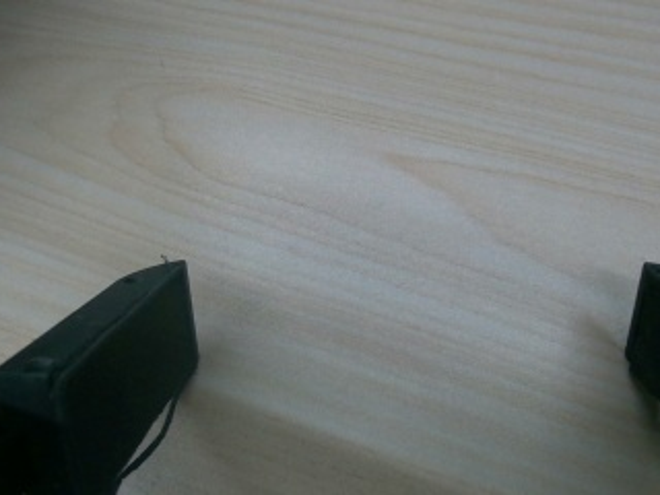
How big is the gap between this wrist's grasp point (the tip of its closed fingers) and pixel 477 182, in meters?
0.031

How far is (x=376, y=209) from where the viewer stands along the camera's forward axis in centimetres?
11.4

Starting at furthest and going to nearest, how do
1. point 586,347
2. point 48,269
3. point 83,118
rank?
point 83,118 → point 48,269 → point 586,347

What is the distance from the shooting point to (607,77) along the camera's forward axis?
0.421 ft

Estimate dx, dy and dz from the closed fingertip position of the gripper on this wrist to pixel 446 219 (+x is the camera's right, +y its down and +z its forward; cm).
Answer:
(1.0, -1.3, 0.0)

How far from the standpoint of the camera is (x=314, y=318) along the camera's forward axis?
10.3 centimetres

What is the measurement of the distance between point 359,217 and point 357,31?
0.230ft

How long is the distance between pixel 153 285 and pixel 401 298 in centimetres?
5.3

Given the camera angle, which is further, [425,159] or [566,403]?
[425,159]

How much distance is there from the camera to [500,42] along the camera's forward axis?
13.8 centimetres

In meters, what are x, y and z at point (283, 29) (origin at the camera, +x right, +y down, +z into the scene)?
(-0.015, -0.071, 0.148)

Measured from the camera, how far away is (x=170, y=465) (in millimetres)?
92

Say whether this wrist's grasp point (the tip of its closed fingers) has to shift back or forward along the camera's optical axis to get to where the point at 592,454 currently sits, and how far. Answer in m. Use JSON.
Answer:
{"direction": "back", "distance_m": 0.027}

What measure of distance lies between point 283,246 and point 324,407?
0.039 m

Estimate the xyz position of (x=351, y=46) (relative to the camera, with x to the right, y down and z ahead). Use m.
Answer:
(0.007, -0.064, 0.142)

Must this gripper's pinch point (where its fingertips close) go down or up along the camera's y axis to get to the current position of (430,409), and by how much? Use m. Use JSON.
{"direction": "down", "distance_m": 0.027}

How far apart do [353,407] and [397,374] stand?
0.037ft

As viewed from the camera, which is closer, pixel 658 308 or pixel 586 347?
pixel 658 308

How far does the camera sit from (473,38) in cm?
14.0

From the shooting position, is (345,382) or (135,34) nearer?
(345,382)

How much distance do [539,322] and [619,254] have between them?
2.8 centimetres

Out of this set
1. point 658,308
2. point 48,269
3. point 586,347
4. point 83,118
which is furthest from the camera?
point 83,118

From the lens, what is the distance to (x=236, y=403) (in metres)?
0.096

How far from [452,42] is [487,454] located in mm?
120

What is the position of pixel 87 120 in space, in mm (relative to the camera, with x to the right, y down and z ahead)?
(-70, -37, 136)

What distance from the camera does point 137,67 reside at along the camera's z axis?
0.145 meters

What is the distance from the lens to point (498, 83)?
0.130 meters
